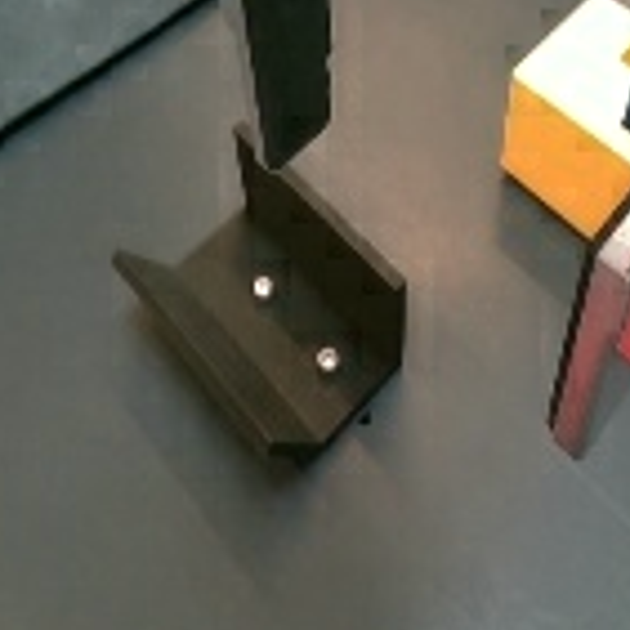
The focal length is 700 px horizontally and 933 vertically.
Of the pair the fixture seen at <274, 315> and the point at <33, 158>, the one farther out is the point at <33, 158>.
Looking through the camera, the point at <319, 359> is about 34.8 cm away.
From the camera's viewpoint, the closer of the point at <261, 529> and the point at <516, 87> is the point at <261, 529>.
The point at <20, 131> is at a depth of 47.0 cm.
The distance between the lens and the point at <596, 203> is 36.7 cm.
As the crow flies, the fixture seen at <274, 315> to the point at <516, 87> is 15.9 cm.
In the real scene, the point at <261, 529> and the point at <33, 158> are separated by 24.8 cm, point to point.
